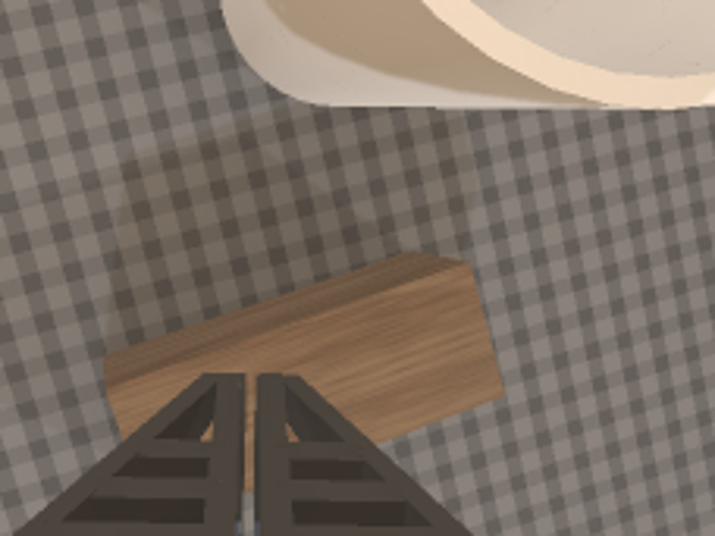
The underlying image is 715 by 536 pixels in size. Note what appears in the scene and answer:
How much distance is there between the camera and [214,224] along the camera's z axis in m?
0.186

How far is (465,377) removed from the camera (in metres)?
0.172

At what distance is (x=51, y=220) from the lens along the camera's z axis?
0.175m

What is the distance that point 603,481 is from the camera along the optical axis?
222mm

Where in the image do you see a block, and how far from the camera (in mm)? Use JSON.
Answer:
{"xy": [343, 340], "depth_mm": 164}
